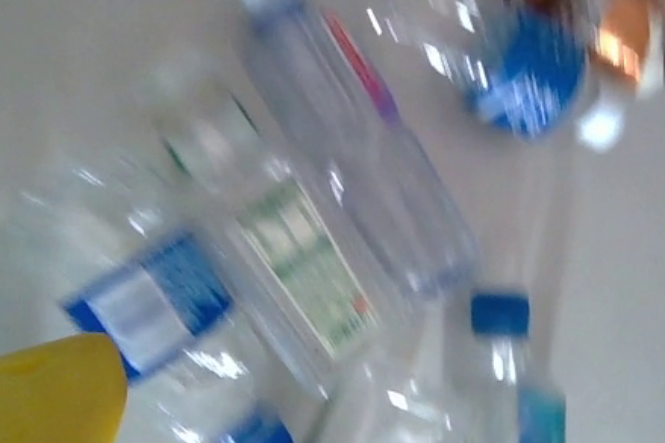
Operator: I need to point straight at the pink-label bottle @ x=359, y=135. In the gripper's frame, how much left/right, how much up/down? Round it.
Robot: left by 0.02 m; down by 0.05 m
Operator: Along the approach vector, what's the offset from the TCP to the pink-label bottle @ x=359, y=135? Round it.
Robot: 0.19 m
